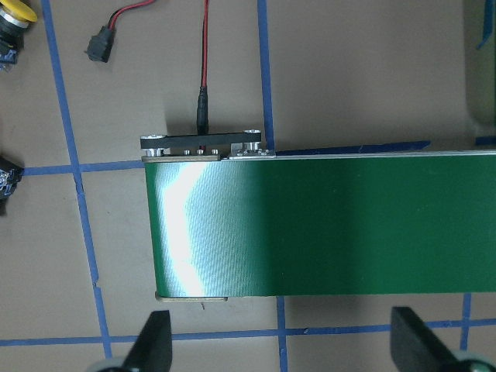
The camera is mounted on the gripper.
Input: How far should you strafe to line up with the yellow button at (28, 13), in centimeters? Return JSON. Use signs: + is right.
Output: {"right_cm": -25}
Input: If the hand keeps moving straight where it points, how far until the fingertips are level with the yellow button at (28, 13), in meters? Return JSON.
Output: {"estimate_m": 0.25}
